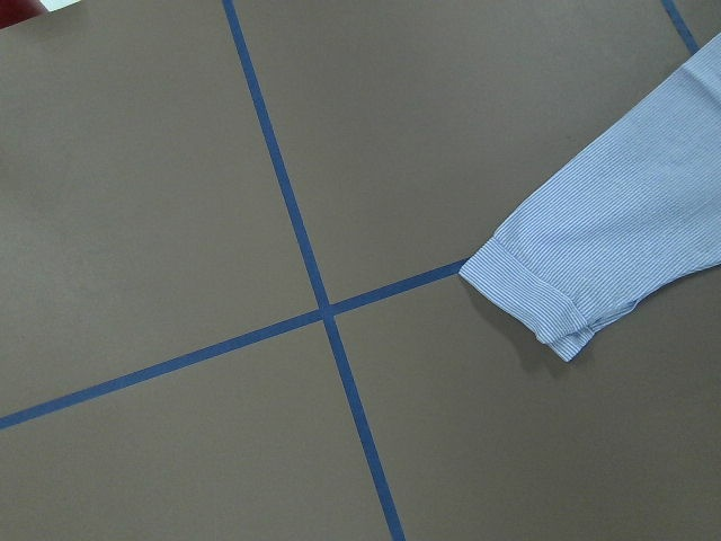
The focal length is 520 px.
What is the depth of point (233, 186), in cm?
48.5
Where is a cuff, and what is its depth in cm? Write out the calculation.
Location: (493, 271)
Opposite edges: (475, 254), (585, 344)
Size in the image = √((585 - 475)² + (344 - 254)²) = 142 px
Real size ≈ 11.4 cm
Depth = focal length × real size / size in the image = 520 × 11.4 / 142 = 41.7 cm
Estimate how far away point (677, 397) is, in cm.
41.7
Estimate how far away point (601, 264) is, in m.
0.44
